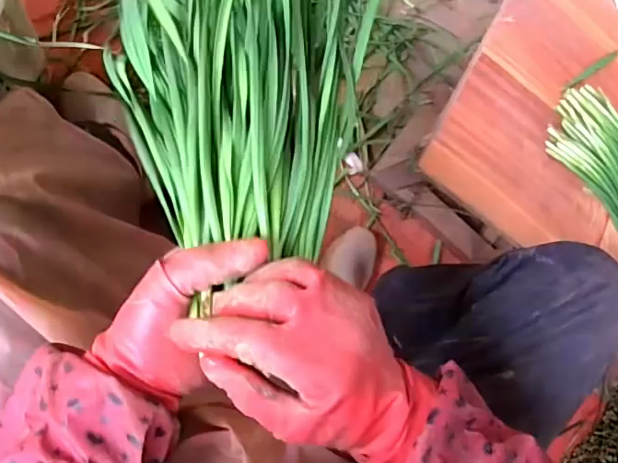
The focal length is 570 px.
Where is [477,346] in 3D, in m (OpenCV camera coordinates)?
(0.147, 0.096, 0.469)

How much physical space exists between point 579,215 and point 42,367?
582mm

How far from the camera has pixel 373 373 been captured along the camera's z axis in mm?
288

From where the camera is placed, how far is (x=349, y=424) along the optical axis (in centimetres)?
28.3

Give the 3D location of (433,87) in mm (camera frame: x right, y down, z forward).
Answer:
(201, -237, 883)

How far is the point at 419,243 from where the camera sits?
879 mm

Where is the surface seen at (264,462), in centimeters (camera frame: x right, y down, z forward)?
(-2.7, 14.7, 33.8)

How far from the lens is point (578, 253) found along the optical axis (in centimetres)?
49.6

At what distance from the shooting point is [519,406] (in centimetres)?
46.0

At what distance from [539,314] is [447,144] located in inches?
8.03

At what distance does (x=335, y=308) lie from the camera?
0.29 m

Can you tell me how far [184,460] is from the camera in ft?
1.13

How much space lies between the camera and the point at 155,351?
0.31 metres

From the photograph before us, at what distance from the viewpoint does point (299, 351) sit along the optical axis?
0.27 m
